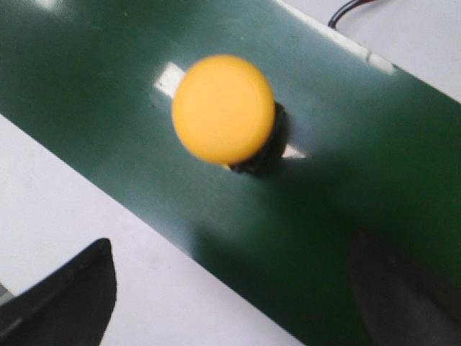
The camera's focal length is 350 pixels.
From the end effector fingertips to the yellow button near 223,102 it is 5.3 cm.
